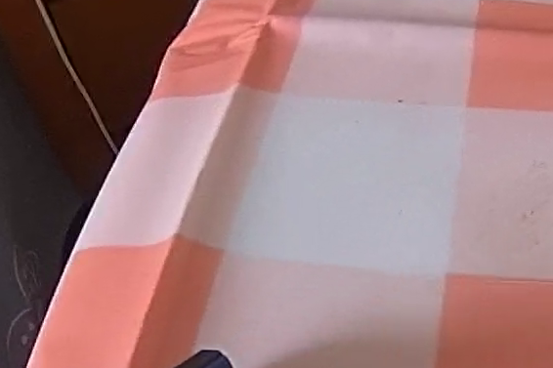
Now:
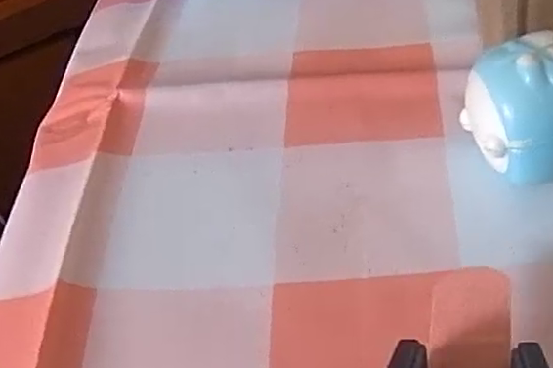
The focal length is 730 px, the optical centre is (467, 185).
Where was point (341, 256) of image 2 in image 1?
[531, 249]
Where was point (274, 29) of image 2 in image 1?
out of view
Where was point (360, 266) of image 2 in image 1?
out of view
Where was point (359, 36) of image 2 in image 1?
out of view
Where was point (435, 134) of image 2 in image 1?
out of view
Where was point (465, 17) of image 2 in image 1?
out of view
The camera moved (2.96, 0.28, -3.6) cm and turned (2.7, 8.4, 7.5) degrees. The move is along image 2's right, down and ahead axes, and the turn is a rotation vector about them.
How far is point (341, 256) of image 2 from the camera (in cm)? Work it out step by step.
Match in image 1: (531, 249)
Lens distortion: small
Corrected for the turn = (531, 249) rotated by (-2.7, -8.4, -7.5) degrees = (434, 282)
Disparity in x = 434 - 341 = 93 px
Pixels from centre = 434 - 467 = -33 px
Depth = (focal length · move right - pixels from centre · move ahead) / disparity = (730 · 2.96 - (-33) · (-3.6)) / 93 = (2160.8 - 118.8) / 93 = 2042 / 93 = 22.0 cm
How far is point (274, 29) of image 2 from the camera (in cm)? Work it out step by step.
Match in image 1: out of view, so can't triangulate
Depth ≈ 29.4 cm
